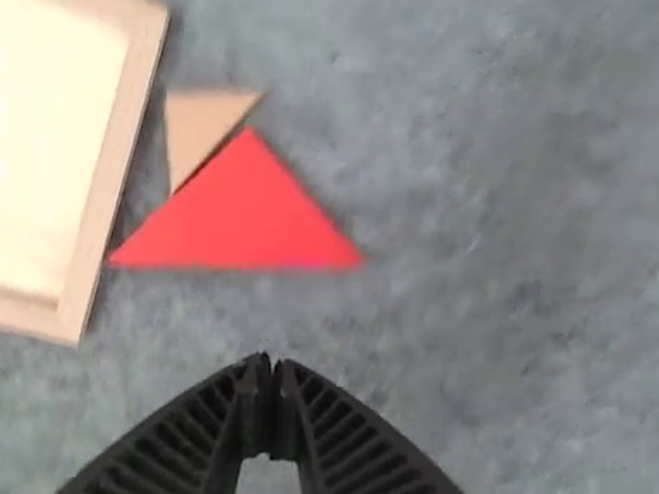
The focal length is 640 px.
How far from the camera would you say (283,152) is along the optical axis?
0.806 ft

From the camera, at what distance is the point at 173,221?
233 millimetres

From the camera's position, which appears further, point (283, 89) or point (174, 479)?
point (283, 89)

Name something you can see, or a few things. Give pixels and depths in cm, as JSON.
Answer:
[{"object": "red triangle", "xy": [239, 217], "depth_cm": 23.6}]

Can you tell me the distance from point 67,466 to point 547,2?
260 mm

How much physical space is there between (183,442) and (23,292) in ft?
0.52

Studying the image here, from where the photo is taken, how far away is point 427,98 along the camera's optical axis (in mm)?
252

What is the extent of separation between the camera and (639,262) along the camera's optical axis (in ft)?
0.90

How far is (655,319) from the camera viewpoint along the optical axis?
0.28 m

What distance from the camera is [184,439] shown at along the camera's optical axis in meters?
0.10

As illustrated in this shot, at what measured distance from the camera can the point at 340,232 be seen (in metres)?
0.25

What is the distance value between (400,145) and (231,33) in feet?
0.25

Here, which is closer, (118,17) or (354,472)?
(354,472)

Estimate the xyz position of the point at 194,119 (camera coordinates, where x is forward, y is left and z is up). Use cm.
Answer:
(23.3, 4.9, 4.6)

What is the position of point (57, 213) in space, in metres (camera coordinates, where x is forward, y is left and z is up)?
(0.231, 0.099, 0.012)

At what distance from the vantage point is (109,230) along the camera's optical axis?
0.23 metres

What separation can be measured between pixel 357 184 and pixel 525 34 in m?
0.09
